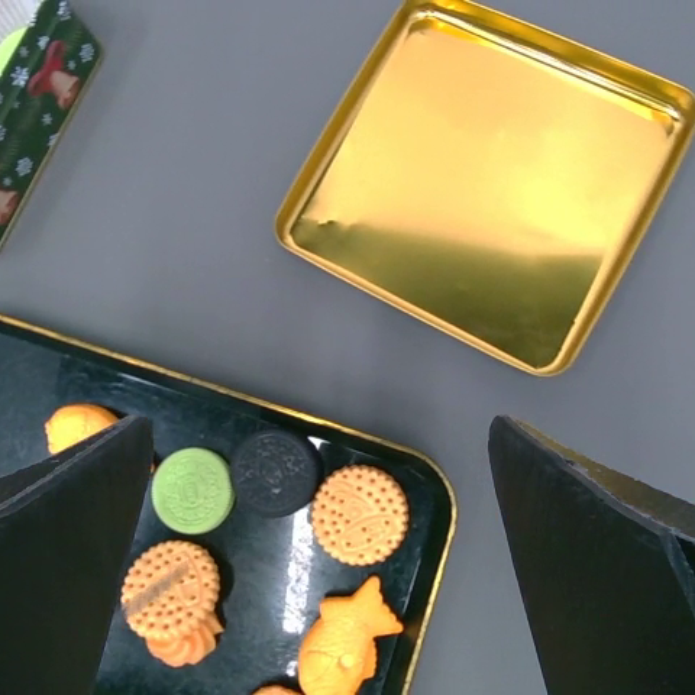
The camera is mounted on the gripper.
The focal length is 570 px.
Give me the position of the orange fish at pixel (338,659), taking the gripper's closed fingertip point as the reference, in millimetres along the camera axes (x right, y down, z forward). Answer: 6, 124, 115
